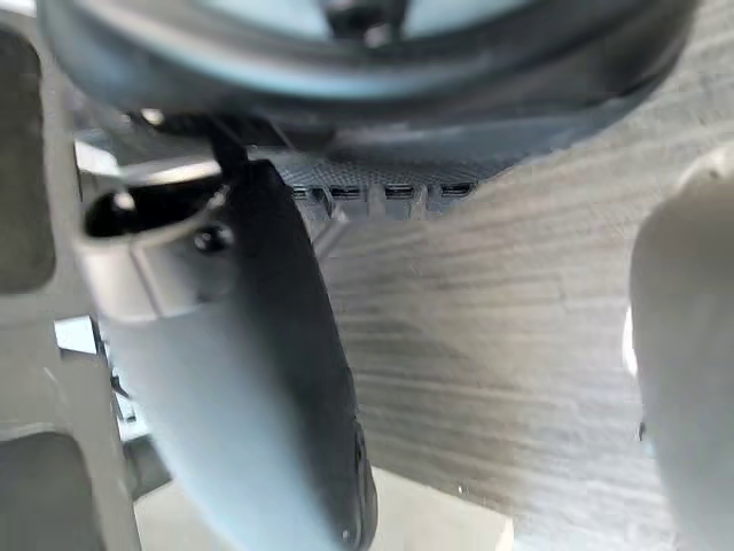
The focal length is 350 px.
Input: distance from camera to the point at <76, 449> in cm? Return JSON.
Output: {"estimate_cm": 25.6}
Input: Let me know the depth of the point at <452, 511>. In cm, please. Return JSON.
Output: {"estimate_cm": 72.1}
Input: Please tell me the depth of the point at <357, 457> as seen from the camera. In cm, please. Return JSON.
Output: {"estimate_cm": 8.1}
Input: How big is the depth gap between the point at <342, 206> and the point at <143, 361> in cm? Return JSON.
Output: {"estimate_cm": 6.3}
